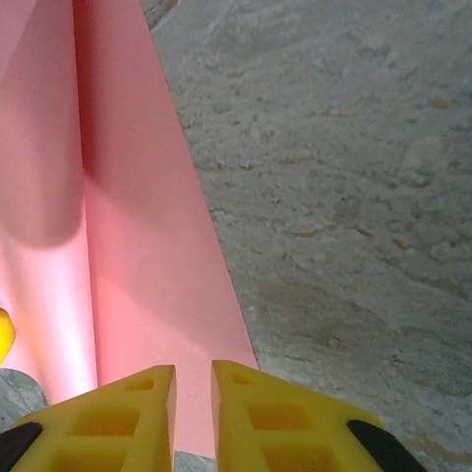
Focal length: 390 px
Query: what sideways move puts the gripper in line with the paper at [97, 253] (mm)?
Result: The TCP must translate sideways to align with the paper at [97, 253], by 33 mm left.
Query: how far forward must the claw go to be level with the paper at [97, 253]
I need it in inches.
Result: Only counting the approach direction, the paper at [97, 253] is forward of the fingertip plane by 2.0 in.
